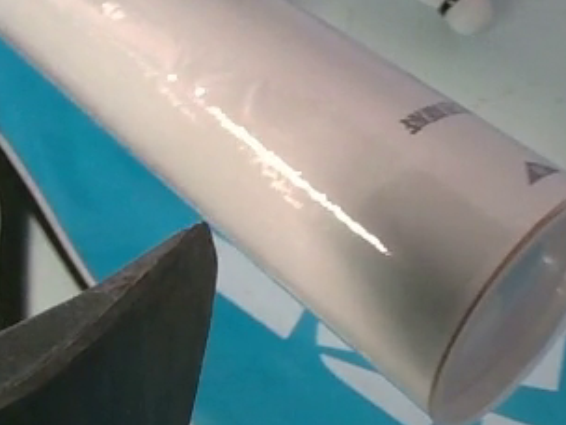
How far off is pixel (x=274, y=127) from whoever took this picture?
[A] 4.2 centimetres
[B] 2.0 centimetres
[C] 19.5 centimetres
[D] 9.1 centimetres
C

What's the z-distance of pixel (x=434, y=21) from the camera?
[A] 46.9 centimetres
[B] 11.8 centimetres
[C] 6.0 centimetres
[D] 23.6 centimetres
A

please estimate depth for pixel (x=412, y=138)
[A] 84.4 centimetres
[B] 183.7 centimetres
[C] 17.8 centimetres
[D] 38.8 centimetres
C

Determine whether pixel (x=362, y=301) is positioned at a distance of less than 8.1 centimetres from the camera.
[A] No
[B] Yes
A

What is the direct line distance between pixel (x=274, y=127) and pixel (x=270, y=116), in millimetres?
4 millimetres

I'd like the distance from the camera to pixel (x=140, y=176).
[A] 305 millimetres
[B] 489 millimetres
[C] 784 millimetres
B

